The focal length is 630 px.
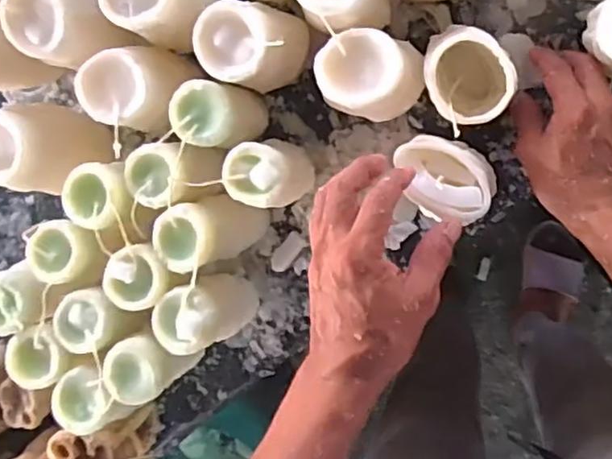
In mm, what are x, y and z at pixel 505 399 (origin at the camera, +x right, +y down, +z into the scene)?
(386, 319, 1231)

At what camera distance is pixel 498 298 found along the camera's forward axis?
1207mm

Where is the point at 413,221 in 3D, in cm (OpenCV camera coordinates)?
(9.5, -0.8, 54.9)

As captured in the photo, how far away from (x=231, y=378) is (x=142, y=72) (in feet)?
0.969

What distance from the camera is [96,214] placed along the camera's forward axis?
1.703ft

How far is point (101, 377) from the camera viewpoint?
0.533 m

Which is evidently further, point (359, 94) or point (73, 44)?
point (73, 44)

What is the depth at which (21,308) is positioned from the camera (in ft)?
1.794

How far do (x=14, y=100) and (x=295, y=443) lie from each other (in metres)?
0.449

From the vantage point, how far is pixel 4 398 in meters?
0.619

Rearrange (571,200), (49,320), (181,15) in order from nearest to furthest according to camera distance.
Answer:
1. (571,200)
2. (181,15)
3. (49,320)

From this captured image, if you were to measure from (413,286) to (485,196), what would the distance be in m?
0.090

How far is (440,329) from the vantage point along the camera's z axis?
1.017 metres

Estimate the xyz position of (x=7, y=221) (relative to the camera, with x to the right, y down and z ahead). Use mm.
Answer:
(-293, -13, 670)

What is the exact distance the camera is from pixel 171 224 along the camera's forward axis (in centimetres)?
50.2

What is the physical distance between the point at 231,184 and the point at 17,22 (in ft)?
0.705

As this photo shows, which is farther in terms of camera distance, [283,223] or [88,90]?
[283,223]

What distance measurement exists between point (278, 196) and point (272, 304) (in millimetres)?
149

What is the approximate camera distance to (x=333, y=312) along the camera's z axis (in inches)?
16.17

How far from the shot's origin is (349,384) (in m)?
0.407

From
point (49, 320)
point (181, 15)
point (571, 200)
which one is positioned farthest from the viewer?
point (49, 320)

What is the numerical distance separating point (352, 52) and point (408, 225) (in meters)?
0.169
